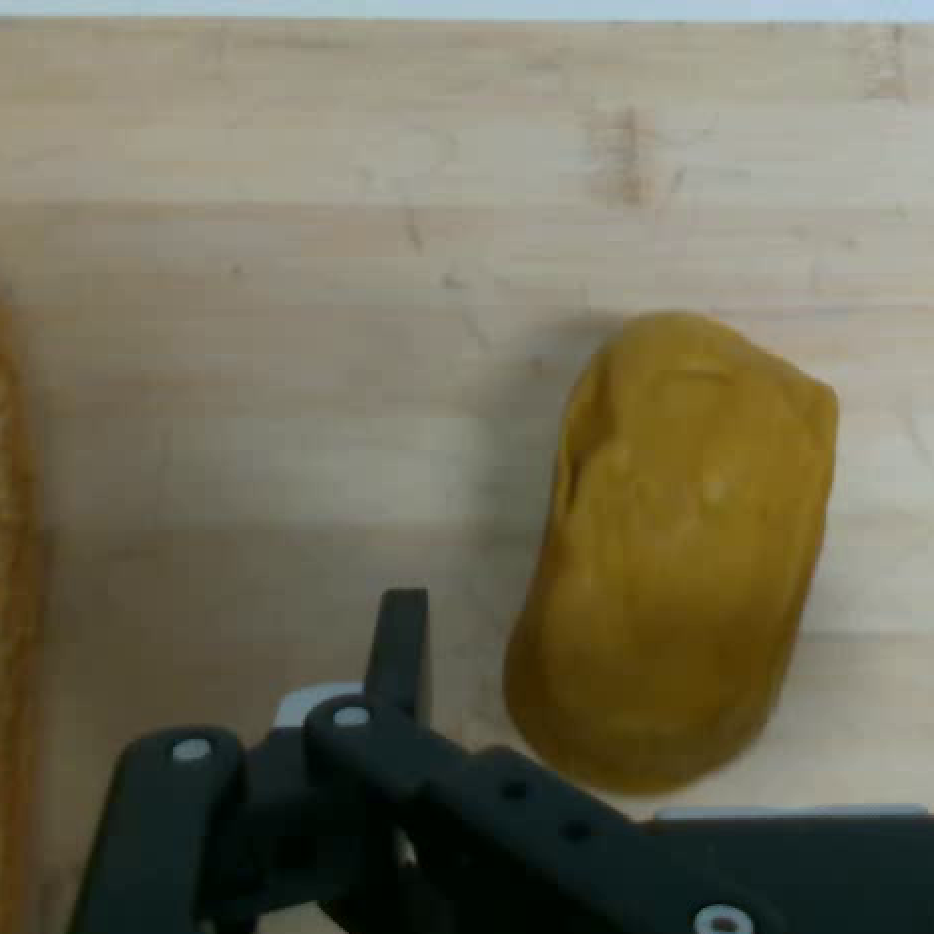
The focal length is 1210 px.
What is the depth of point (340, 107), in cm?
28.2
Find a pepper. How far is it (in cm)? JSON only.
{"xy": [687, 563], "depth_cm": 21.4}
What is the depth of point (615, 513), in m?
0.217
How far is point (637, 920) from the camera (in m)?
0.095
